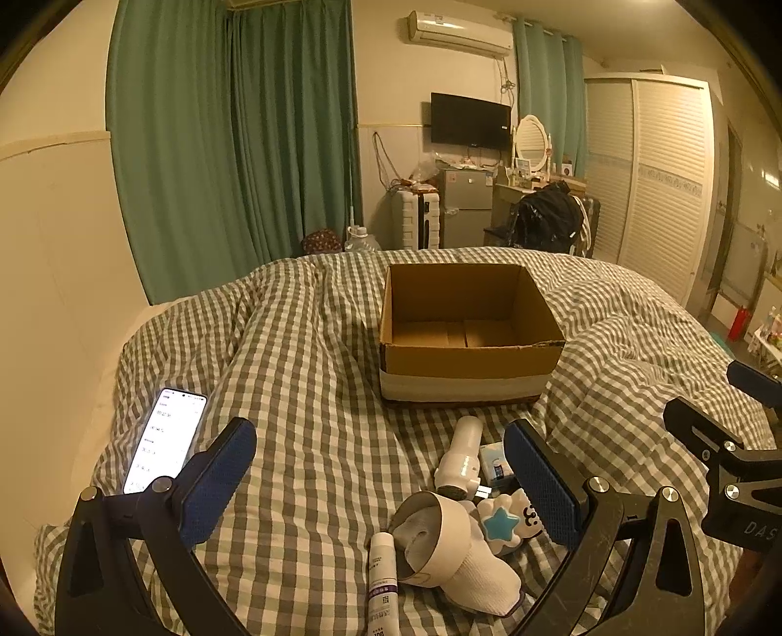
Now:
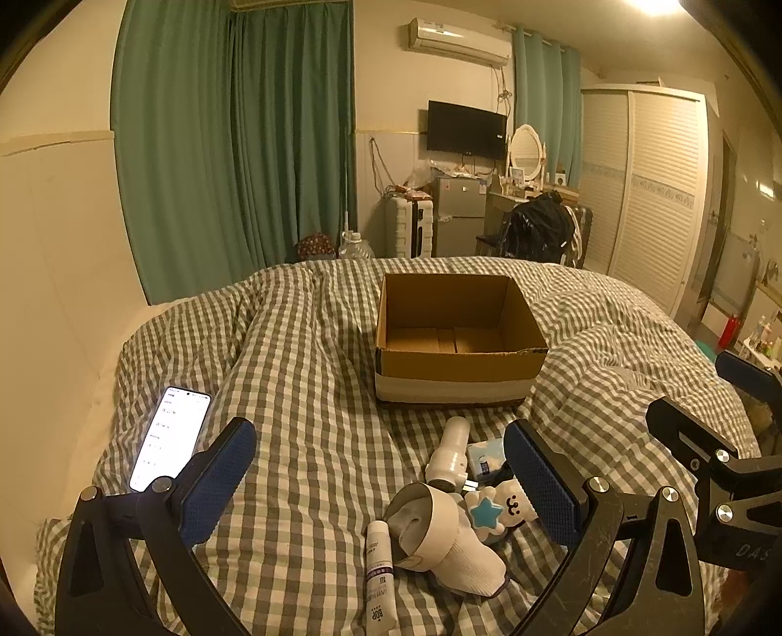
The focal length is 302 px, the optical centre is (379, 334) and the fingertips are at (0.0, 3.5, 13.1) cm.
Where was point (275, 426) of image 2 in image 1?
[270, 430]
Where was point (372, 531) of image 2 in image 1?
[376, 544]
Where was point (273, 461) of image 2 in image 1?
[267, 469]
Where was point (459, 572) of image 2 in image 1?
[471, 589]
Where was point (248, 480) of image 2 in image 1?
[239, 490]
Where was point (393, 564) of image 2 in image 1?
[397, 581]
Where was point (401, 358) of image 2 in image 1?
[407, 354]
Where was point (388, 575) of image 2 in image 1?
[392, 594]
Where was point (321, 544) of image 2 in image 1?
[318, 560]
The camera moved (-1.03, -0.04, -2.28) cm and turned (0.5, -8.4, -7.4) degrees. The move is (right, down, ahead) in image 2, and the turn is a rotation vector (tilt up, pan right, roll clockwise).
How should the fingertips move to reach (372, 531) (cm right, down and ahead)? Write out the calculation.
Match in image 1: (376, 544)
Lens distortion: too large to triangulate
Depth by eye ≈ 22.7 cm
Right of the camera ≈ -0.6 cm
Down from the camera ≈ 17.5 cm
Offset = (right, down, depth) - fingertips = (-0.6, 17.5, 22.7) - (0.0, 3.5, 13.1) = (-0.6, 14.0, 9.6) cm
Between the fingers? no
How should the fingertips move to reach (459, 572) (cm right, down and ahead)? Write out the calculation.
Match in image 1: (471, 589)
Lens distortion: too large to triangulate
Depth by eye ≈ 17.7 cm
Right of the camera ≈ 6.3 cm
Down from the camera ≈ 18.7 cm
Offset = (right, down, depth) - fingertips = (6.3, 18.7, 17.7) - (0.0, 3.5, 13.1) = (6.3, 15.2, 4.6) cm
Between the fingers? no
